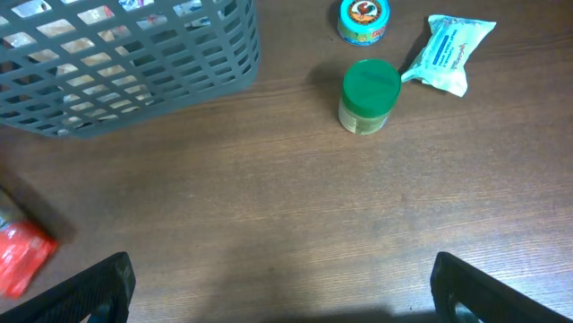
**For the green-lidded jar at (x=372, y=83), is its width over 1.8 inches?**
yes

**How long is the green-lidded jar at (x=372, y=83) in actual size? Measure in inches. A rough figure will do. Don't use digits.**
four inches

**Which of the white-blue pouch at (x=458, y=32) and the green-lidded jar at (x=372, y=83) is at the greater distance from the camera?**
the white-blue pouch

